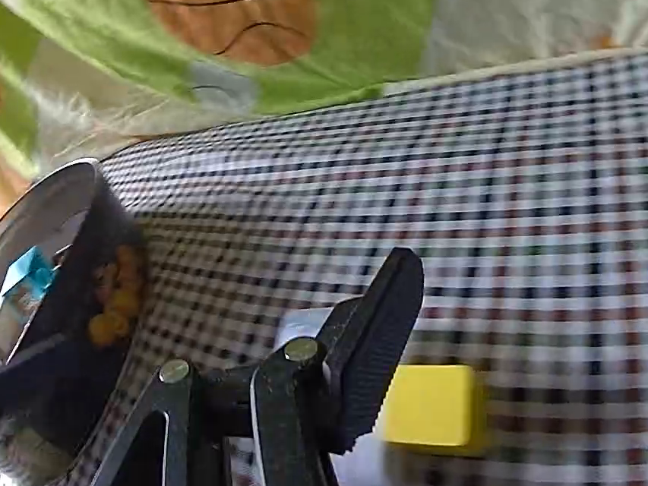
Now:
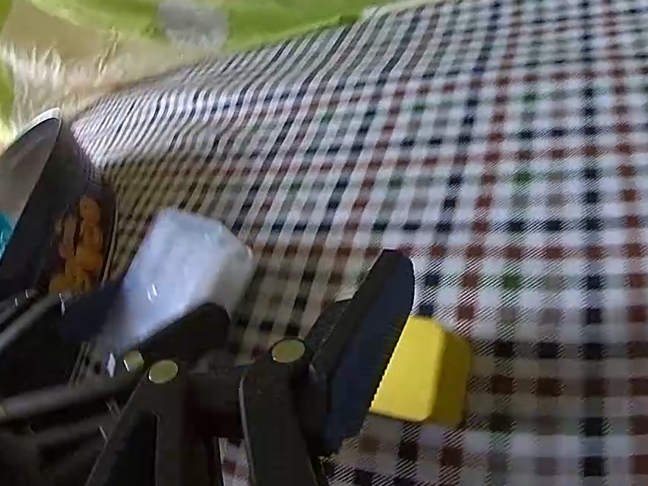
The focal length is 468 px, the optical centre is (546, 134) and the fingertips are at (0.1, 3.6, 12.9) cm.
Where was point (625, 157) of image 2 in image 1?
[624, 232]
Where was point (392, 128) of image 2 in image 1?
[417, 202]
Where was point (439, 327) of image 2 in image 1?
[465, 376]
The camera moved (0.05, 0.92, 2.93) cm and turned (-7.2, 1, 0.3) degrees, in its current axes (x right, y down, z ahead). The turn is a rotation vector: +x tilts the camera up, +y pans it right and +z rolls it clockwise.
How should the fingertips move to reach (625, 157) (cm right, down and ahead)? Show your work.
In image 1: (624, 232)
Lens distortion: too large to triangulate
Depth ≈ 18.8 cm
Right of the camera = (x - centre x) × depth / focal length = (625 - 546) × 18.8 / 468 = 3.2 cm
Down from the camera = (y - centre y) × depth / focal length = (157 - 134) × 18.8 / 468 = 0.9 cm
From the fingertips = (right, down, depth) - fingertips = (3.2, 0.9, 18.8) - (0.1, 3.6, 12.9) = (3.1, -2.7, 5.9) cm
Between the fingers? no
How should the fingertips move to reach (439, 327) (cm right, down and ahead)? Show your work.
In image 1: (465, 376)
Lens distortion: large, but it mostly cancels out here
With the camera's turn undone = (465, 376) rotated by (7.2, -1, -0.3) degrees = (462, 307)
Parallax in x = 462 - 439 = 23 px
Pixels from centre = 462 - 546 = -84 px
Depth = (focal length × move right - pixels from centre × move ahead) / parallax = (468 × 0.05 - (-84) × 2.93) / 23 = (23.4 - (-246.12)) / 23 = 269.52 / 23 = 11.7 cm
Right of the camera ≈ -2.9 cm
Down from the camera ≈ 5.3 cm
From the fingertips = (right, down, depth) - fingertips = (-2.9, 5.3, 11.7) - (0.1, 3.6, 12.9) = (-3.0, 1.7, -1.2) cm
Between the fingers? maybe
